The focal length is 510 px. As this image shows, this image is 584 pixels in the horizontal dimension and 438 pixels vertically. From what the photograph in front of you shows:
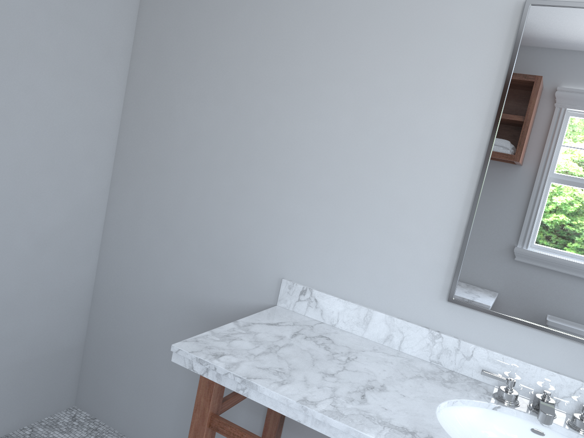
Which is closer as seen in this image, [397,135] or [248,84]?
[397,135]

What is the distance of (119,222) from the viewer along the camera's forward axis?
238cm

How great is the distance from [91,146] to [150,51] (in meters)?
0.50

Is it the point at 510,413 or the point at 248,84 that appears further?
the point at 248,84

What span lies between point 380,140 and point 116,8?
1.30 meters

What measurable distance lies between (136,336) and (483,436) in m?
1.55

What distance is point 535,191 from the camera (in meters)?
1.55

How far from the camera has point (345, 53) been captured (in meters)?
1.85

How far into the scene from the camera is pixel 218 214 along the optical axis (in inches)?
83.6

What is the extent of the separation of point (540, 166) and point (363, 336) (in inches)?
32.3

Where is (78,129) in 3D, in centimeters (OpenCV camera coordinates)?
(-92, -38, 217)

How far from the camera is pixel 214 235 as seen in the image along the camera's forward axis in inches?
84.0

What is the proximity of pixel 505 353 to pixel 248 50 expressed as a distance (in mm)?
1464

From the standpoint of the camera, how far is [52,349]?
2.34 metres

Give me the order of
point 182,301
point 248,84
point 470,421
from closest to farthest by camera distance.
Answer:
1. point 470,421
2. point 248,84
3. point 182,301

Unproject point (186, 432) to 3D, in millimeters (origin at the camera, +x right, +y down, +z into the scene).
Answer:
(-463, 938, 2227)

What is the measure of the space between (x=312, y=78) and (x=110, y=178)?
111 centimetres

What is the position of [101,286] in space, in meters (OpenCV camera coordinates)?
(-0.92, 0.32, 2.44)

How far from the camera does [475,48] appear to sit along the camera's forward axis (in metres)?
1.64

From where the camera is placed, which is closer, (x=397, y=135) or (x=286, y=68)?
(x=397, y=135)

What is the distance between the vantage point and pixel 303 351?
158 cm

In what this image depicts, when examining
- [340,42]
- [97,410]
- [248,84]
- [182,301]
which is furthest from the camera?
[97,410]

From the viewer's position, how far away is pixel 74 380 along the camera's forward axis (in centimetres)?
251
